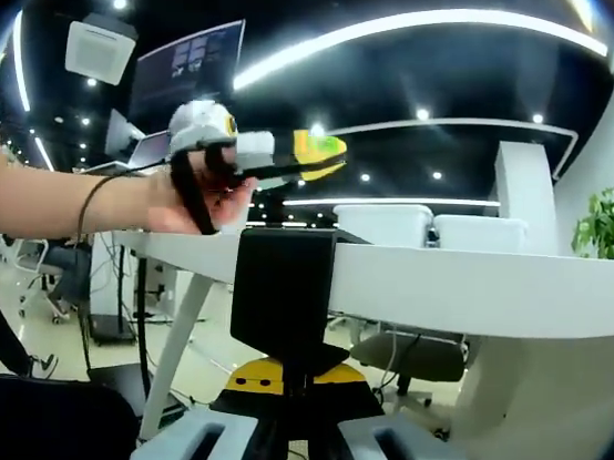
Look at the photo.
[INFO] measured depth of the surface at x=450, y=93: 2.18 meters
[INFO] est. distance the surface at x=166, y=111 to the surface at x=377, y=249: 1.03 meters
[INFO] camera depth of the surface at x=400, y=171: 4.34 meters
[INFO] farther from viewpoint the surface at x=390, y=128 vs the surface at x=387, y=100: the surface at x=390, y=128
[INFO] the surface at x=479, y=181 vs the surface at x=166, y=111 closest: the surface at x=166, y=111
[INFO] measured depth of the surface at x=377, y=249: 0.07 meters
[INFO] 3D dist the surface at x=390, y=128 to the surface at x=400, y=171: 1.23 meters
